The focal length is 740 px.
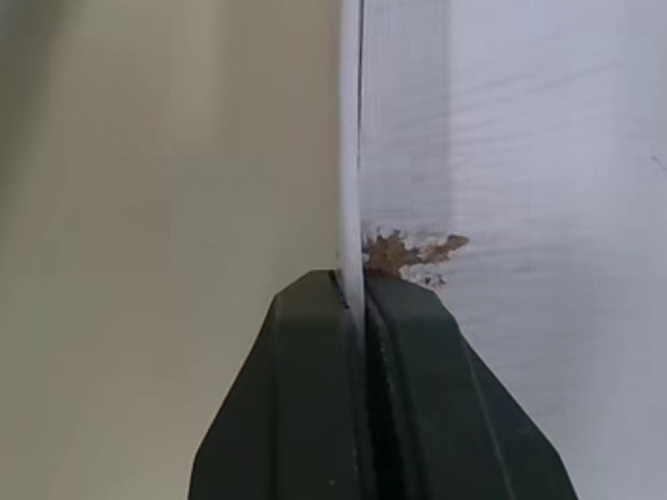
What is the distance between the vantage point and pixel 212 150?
0.12 meters

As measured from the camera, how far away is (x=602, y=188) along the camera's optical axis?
11.5cm

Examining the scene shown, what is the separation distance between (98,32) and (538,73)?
2.90 inches

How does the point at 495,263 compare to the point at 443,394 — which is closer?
the point at 443,394

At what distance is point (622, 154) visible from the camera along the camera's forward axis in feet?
0.38

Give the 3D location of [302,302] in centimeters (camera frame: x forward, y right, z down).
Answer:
(8.2, -0.3, 0.6)

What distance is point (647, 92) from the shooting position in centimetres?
11.7

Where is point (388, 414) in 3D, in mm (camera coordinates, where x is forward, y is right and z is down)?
(70, 5, 15)

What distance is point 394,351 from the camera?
73 millimetres

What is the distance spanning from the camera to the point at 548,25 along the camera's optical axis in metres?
0.12

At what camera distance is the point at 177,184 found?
0.12 metres

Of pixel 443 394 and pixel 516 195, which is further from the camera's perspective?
pixel 516 195

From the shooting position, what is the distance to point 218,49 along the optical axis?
0.411 feet

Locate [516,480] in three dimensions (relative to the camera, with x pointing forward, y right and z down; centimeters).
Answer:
(6.3, 1.5, 1.9)

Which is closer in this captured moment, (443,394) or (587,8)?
(443,394)

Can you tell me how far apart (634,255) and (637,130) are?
0.063 ft

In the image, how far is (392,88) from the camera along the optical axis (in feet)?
0.37

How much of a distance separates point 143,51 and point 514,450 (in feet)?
0.30

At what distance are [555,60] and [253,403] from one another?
7.5 centimetres

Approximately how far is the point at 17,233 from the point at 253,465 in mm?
76

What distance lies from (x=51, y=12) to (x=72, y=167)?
0.03 meters
